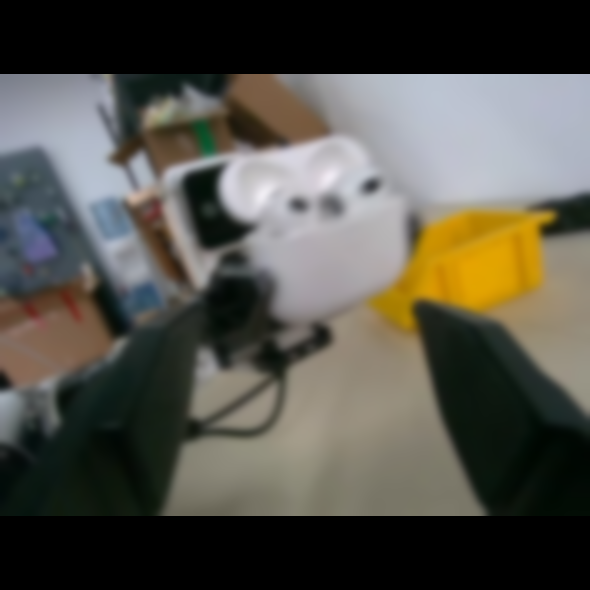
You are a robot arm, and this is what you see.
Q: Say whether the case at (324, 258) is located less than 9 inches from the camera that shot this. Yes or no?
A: Yes
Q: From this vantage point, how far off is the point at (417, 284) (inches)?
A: 14.4
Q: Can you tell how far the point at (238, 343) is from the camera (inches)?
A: 5.7
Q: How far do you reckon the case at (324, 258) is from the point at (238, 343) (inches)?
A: 2.1
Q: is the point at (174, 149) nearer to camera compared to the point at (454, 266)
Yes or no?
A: No
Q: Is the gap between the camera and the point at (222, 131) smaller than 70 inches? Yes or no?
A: Yes
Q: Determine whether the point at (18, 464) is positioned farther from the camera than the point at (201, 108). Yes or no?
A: No
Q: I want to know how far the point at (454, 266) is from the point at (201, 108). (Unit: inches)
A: 32.6
